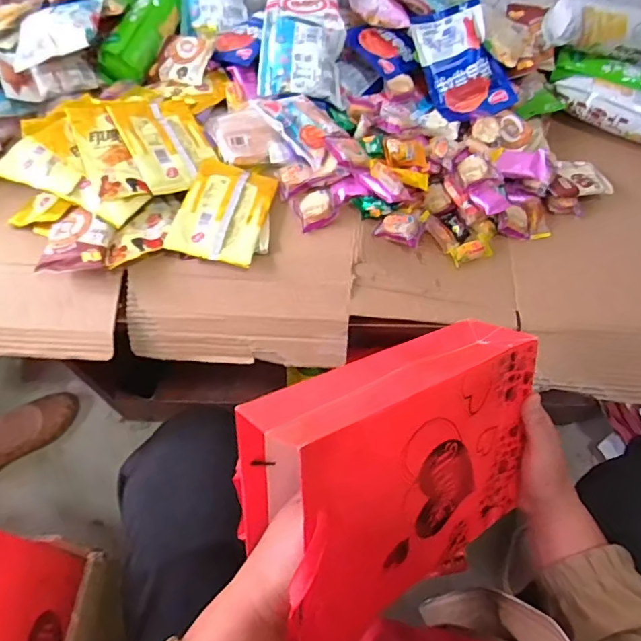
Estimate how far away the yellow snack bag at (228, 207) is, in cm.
63.2
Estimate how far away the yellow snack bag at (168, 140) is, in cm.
66.1
